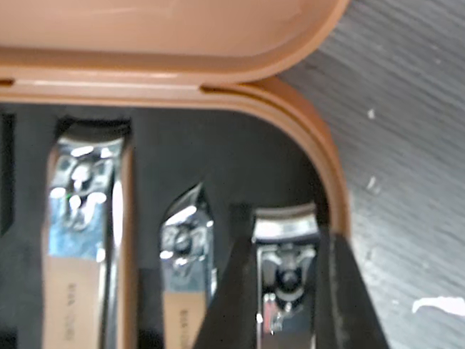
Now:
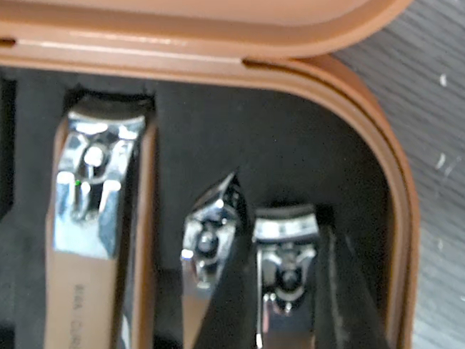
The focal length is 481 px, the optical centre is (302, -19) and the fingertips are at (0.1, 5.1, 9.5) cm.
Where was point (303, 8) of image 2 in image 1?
[246, 41]
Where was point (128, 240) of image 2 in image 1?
[111, 244]
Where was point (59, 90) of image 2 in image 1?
[51, 120]
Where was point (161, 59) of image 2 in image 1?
[133, 89]
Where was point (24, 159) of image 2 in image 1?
[22, 180]
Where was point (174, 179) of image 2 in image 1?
[149, 190]
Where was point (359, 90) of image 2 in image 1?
[301, 109]
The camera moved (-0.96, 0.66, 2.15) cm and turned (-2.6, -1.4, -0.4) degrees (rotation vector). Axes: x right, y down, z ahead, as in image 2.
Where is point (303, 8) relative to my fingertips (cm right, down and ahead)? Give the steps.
Match in image 1: (246, 41)
Lens distortion: small
With the camera's turn undone = (246, 41) rotated by (2.6, 1.4, 0.4) degrees = (258, 18)
Parallax in x = 258 - 303 = -45 px
Pixels from centre = 258 - 302 = -44 px
Depth = (focal length × move right - pixels from centre × move ahead) / parallax = (481 × (-0.96) - (-44) × 2.15) / (-45) = (-461.76 - (-94.6)) / (-45) = -367.16 / (-45) = 8.2 cm
Right of the camera = (x - centre x) × depth / focal length = (303 - 302) × 8.2 / 481 = 0.0 cm
Down from the camera = (y - centre y) × depth / focal length = (8 - (-19)) × 8.2 / 481 = 0.5 cm
Offset = (right, down, depth) - fingertips = (0.0, 0.5, 8.2) - (0.1, 5.1, 9.5) = (-0.1, -4.6, -1.3) cm
If I closed now, would that point be between the fingertips? no
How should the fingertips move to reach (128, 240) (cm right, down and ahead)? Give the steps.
Match in image 1: (111, 244)
Lens distortion: small, but non-square pixels can throw off triangulation
Estimated depth ≈ 8.9 cm
Right of the camera ≈ -3.2 cm
Down from the camera ≈ 4.5 cm
Offset = (right, down, depth) - fingertips = (-3.2, 4.5, 8.9) - (0.1, 5.1, 9.5) = (-3.3, -0.6, -0.6) cm
If I closed now, would that point be between the fingertips? maybe
